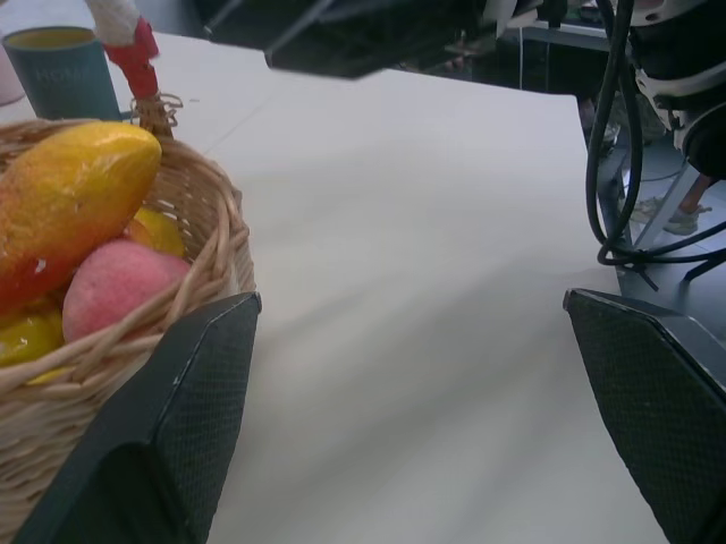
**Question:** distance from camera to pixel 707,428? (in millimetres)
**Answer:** About 61 mm.

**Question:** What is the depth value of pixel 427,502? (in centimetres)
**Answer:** About 21.2 cm.

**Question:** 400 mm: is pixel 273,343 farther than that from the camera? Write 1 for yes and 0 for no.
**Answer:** 0

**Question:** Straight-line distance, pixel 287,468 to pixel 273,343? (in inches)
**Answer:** About 3.1 in.

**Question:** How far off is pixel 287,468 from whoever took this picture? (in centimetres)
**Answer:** About 21.9 cm.

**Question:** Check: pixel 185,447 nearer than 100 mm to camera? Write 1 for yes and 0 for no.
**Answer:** 1

